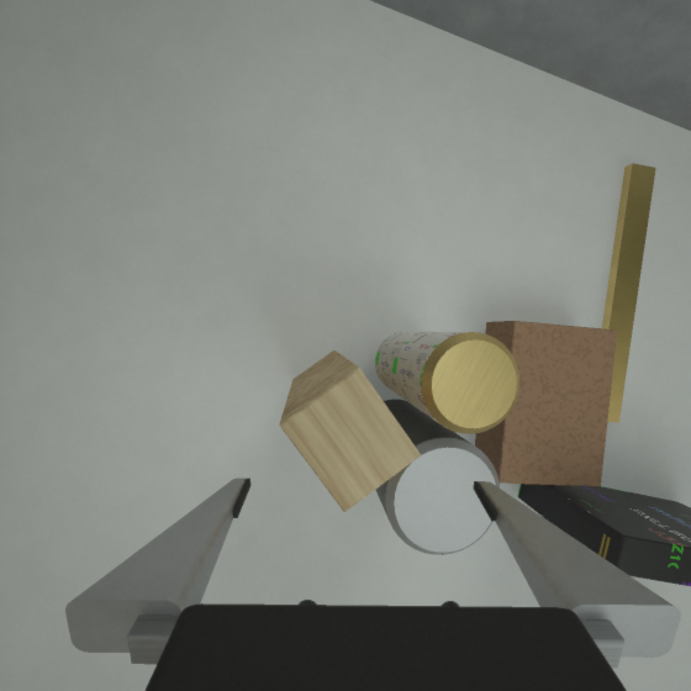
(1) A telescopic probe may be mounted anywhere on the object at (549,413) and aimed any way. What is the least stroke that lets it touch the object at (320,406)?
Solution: 10 centimetres.
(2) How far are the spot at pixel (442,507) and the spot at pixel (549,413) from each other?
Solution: 14 centimetres.
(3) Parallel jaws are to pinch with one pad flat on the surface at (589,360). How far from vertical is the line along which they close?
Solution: 0 degrees.
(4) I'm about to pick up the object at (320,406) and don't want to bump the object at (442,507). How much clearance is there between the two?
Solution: 1 centimetre.
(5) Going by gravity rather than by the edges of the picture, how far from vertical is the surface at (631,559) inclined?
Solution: 90 degrees.
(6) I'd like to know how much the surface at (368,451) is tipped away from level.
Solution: 0 degrees.
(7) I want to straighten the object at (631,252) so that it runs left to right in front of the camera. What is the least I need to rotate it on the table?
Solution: 83 degrees.
